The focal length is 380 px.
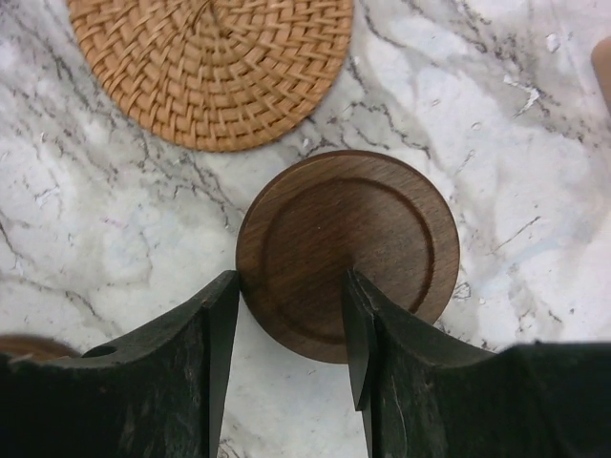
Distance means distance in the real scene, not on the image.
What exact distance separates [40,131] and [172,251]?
6.7 centimetres

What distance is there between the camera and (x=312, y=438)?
7.01 inches

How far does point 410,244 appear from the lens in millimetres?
146

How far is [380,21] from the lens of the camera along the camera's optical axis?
0.135 m

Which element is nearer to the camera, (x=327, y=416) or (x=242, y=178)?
(x=242, y=178)

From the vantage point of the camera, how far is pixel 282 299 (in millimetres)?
152

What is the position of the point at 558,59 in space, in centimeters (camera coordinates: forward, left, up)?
(13.9, -9.4, 6.4)

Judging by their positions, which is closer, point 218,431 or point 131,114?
point 218,431

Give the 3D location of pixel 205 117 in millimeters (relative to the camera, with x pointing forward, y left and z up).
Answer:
(137, 37, 41)

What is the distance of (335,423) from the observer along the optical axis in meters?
0.176

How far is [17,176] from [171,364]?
0.125 m

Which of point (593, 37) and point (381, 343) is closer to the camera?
point (381, 343)

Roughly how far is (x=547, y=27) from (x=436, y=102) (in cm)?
4.7

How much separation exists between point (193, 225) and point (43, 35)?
8.6 cm

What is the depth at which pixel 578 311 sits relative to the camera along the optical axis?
0.164m

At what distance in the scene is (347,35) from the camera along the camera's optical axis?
0.432ft

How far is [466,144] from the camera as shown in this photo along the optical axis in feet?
0.479

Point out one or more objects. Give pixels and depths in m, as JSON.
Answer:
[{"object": "dark coaster", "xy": [348, 253], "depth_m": 0.147}, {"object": "woven coaster", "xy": [210, 67], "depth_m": 0.133}]
